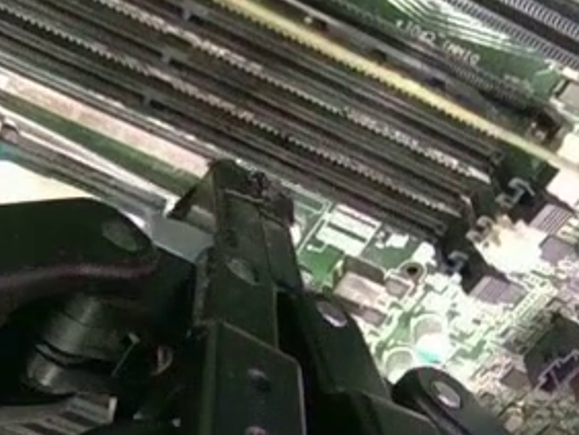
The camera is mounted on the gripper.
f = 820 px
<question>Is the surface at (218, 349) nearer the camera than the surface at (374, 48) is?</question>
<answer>yes</answer>
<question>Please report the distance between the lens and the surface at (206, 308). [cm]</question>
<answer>approximately 10.7 cm</answer>
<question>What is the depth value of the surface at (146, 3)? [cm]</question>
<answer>approximately 15.7 cm</answer>
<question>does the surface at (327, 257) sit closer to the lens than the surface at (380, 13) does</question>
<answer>no</answer>
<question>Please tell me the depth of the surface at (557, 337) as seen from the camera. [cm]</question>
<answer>approximately 20.1 cm</answer>
